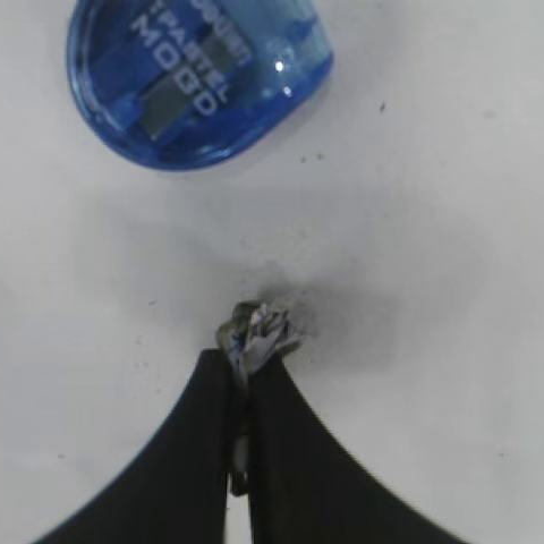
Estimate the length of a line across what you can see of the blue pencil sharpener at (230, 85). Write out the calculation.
Physical size ≈ 4.0 cm
Edges: (69, 85), (320, 85)
Size in the image = 320 - 69 = 251 px
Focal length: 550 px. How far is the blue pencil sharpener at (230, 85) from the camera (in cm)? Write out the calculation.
Depth = focal length * physical size / size in the image = 550 * 4.0 / 251 = 8.8 cm
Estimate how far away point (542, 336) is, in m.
0.126
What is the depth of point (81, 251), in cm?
11.6
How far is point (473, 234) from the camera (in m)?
0.117
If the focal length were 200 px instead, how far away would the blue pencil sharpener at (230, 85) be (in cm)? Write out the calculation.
Depth = focal length * physical size / size in the image = 200 * 4.0 / 251 = 3.2 cm
